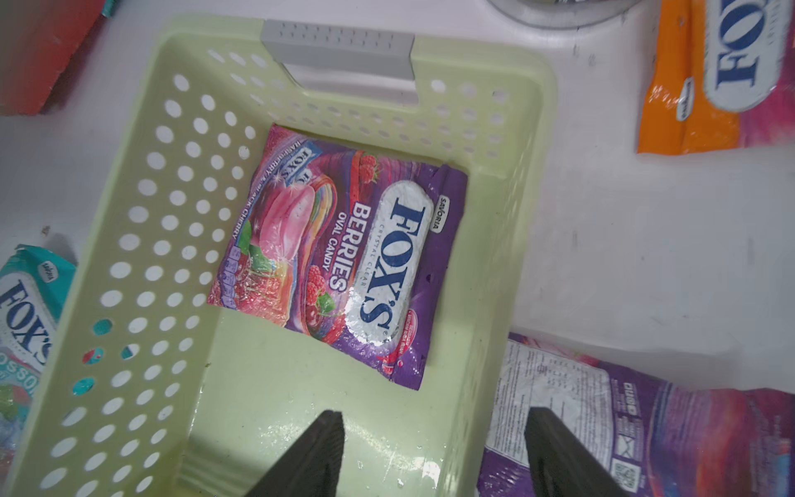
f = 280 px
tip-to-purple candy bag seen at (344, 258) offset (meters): 0.054 left, 0.007 up, 0.102 forward
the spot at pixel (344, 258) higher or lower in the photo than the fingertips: higher
